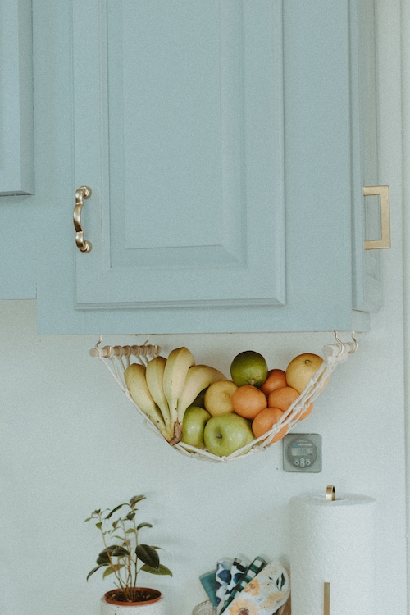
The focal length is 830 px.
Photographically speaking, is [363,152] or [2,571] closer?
[363,152]

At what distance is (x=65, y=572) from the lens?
152cm

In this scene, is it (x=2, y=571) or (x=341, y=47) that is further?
(x=2, y=571)

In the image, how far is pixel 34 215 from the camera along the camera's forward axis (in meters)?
1.19

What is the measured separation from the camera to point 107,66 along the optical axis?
3.84 feet

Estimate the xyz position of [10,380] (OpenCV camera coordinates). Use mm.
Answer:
(-369, 138, 1566)

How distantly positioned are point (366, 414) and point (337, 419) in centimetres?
5

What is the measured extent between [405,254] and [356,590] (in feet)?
1.81

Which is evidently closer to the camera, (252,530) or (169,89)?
(169,89)

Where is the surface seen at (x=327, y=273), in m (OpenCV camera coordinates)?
(0.16, -0.04, 1.08)

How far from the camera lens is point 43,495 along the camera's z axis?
1543 mm

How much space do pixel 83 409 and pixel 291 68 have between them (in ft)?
2.42

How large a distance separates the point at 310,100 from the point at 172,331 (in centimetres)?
36

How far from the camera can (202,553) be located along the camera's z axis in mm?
1456

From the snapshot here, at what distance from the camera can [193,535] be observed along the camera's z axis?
1462 mm

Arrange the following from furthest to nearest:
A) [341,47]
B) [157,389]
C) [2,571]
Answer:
1. [2,571]
2. [157,389]
3. [341,47]

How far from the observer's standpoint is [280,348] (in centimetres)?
142

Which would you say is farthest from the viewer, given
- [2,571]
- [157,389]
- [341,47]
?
[2,571]

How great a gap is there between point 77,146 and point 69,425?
1.90ft

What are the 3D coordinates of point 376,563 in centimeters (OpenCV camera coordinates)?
(29, 43, 137)

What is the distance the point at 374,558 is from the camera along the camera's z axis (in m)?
1.32

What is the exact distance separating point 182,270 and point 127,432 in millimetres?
490

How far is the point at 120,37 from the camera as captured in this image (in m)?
1.16
